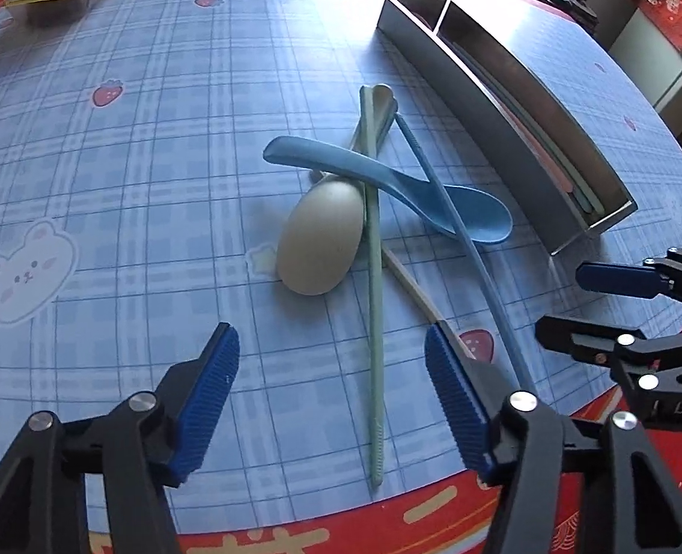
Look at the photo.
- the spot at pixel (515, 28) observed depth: 15.9 in
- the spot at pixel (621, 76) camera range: 18.6 in
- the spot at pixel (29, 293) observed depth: 5.6 in
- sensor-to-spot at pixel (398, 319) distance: 7.3 in
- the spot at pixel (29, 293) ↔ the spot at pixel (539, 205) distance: 12.3 in
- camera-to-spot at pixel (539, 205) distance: 8.7 in
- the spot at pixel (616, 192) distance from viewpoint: 9.1 in
